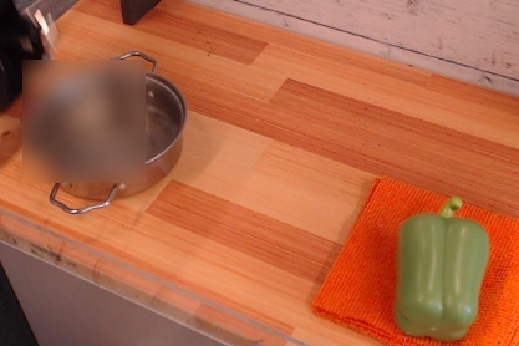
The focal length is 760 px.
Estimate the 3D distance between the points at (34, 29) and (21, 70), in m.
0.053
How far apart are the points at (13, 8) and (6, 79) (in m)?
0.043
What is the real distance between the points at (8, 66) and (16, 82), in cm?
2.8
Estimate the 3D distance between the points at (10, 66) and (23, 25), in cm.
3.4
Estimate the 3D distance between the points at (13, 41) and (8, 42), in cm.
0.5
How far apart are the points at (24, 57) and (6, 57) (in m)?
0.013
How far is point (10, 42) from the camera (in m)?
0.454
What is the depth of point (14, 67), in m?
0.462
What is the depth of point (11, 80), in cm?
47.7
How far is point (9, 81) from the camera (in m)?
0.475
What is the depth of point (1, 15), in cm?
44.5
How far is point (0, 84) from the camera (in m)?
0.456
